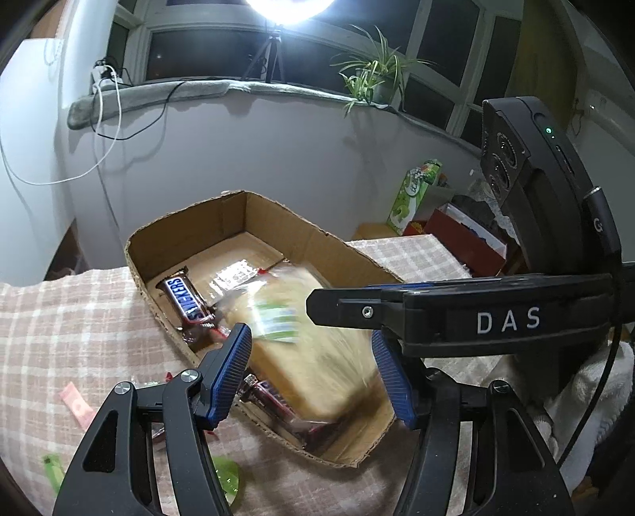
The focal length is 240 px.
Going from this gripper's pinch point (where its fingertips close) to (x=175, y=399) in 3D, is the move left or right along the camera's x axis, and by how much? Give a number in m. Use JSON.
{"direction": "left", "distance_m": 0.043}

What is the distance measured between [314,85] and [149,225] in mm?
578

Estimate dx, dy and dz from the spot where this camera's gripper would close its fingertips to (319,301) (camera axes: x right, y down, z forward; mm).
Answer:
(3, -18, -19)

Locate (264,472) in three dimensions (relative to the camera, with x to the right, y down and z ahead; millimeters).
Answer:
(-34, 148, 124)

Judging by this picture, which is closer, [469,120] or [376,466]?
[376,466]

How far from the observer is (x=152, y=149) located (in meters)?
0.443

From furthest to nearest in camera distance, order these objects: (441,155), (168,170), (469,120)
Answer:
(469,120) > (441,155) > (168,170)

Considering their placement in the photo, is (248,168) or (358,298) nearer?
(358,298)

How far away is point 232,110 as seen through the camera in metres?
0.471

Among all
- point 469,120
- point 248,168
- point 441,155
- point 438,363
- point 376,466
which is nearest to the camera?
point 376,466

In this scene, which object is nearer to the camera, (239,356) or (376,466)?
(239,356)

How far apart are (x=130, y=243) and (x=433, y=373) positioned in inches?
9.59

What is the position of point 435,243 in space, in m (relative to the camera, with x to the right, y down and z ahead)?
(0.224, -0.038, 0.409)

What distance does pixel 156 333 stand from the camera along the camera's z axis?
7.21 inches

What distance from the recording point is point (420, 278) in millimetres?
327

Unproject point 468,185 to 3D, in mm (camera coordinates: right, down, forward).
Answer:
(773, -390, 994)

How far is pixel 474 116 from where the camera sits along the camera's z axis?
145.5 cm

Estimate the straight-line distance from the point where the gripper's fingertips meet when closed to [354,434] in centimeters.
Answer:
9.4

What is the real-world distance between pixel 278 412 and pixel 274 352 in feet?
0.150

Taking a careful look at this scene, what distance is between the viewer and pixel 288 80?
1.623ft

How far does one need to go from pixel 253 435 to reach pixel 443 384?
0.480 feet

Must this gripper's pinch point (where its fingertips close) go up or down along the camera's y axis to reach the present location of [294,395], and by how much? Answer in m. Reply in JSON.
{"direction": "down", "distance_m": 0.048}

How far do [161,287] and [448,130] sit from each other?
7.365 ft

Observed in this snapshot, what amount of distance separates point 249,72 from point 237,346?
65.8 cm

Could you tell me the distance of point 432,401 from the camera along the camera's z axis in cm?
6.0

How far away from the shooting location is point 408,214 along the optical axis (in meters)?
0.838

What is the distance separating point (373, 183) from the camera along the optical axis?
2.583ft
